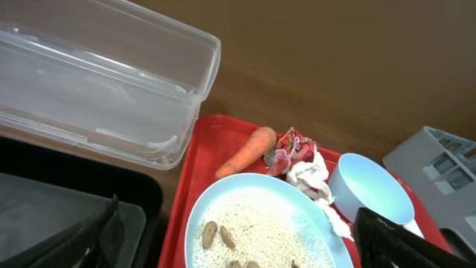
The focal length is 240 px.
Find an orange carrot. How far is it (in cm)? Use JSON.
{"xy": [262, 141], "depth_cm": 34.7}
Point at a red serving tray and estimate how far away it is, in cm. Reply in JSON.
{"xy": [222, 132], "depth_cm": 37.6}
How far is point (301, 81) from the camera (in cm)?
61.7
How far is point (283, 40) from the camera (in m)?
0.554
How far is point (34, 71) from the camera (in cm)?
22.4
